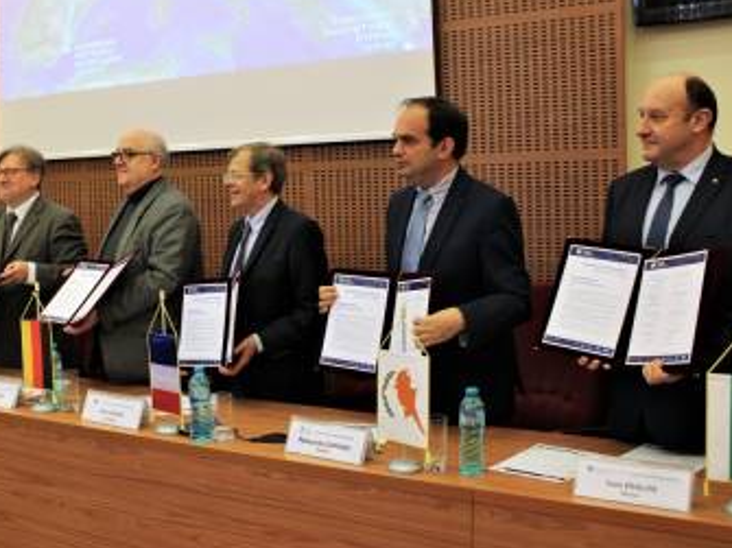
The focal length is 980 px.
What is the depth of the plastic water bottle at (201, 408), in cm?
234.4
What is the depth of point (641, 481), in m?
1.716
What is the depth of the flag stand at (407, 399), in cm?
200.0
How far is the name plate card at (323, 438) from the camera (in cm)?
213.5
